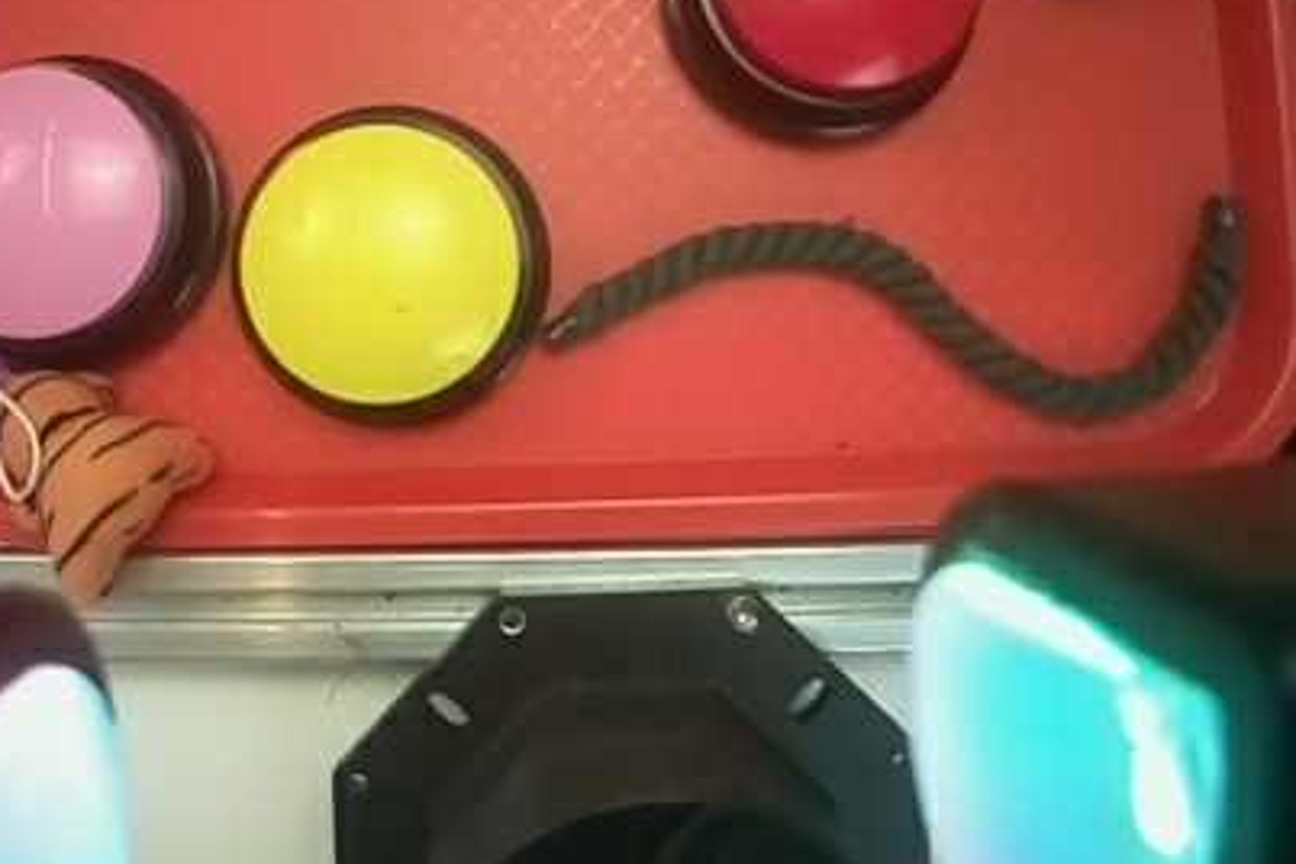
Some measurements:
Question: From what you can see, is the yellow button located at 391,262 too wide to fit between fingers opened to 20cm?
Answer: Nope.

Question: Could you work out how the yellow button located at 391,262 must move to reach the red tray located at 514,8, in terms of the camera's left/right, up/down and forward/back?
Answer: Right by 3.0cm, up by 7.3cm, forward by 4.0cm.

